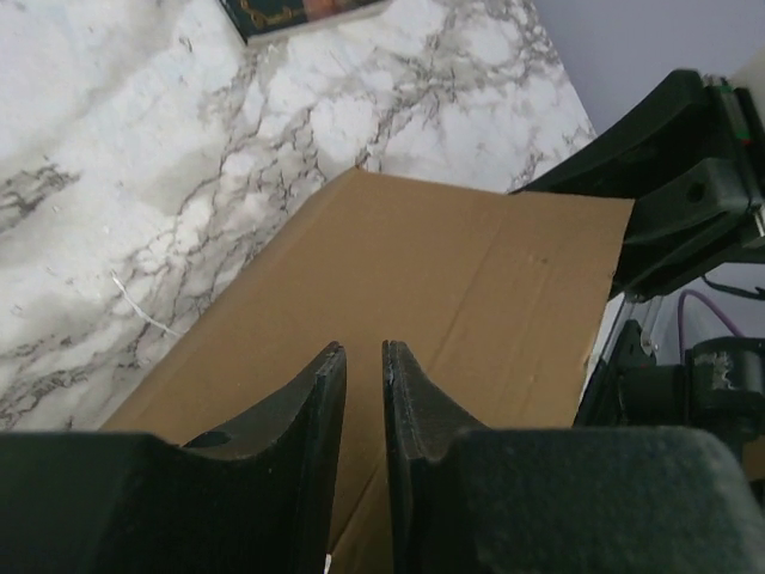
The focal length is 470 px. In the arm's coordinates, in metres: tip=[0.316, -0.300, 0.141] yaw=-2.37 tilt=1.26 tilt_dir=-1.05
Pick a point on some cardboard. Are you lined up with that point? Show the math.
Cardboard: at (493, 284)
Where the gripper would land if it went straight down: (223, 384)
Error right in the image ≈ 0.062 m
Error up in the image ≈ 0.034 m
Image right, in the arm's axes = (cos(yaw), sin(yaw)) = (cos(-2.37), sin(-2.37)) = (-0.717, -0.697)
Image up, in the arm's axes = (-sin(yaw), cos(yaw)) = (0.697, -0.717)
Move = error right * image right + error up * image up = 0.062 * (-0.717, -0.697) + 0.034 * (0.697, -0.717) = (-0.021, -0.068) m
New position = tip + move = (0.316, -0.300) + (-0.021, -0.068) = (0.295, -0.368) m
Distance to move = sqrt((-0.021)^2 + (-0.068)^2) = 0.071 m
Lined up (within 0.02 m)? 0.071 >= 0.02, so no
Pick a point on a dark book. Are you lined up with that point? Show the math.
Dark book: at (258, 18)
Where the gripper would land if it went straight down: (223, 384)
Error right in the image ≈ -0.007 m, after correcting for the viewing angle (in raw pixels, the point is right of the landing spot)
Error up in the image ≈ 0.221 m
Image right, in the arm's axes = (cos(yaw), sin(yaw)) = (cos(-2.37), sin(-2.37)) = (-0.717, -0.697)
Image up, in the arm's axes = (-sin(yaw), cos(yaw)) = (0.697, -0.717)
Move = error right * image right + error up * image up = -0.007 * (-0.717, -0.697) + 0.221 * (0.697, -0.717) = (0.159, -0.154) m
New position = tip + move = (0.316, -0.300) + (0.159, -0.154) = (0.475, -0.454) m
Distance to move = sqrt(0.159^2 + (-0.154)^2) = 0.221 m
Lined up (within 0.02 m)? 0.221 >= 0.02, so no
